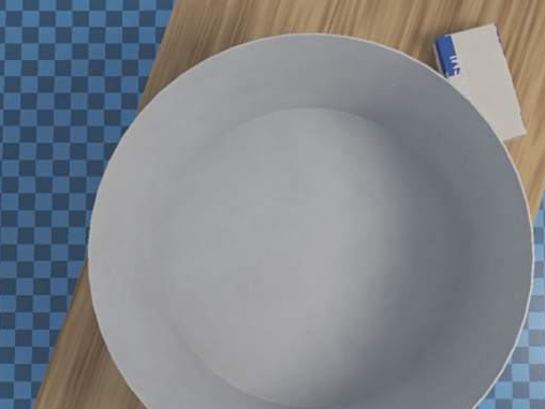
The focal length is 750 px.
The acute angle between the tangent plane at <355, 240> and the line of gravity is 90°.
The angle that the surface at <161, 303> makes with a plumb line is 9°.
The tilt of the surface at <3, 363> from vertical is 90°.
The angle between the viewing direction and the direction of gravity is 5°.
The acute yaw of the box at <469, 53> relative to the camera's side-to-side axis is 75°.
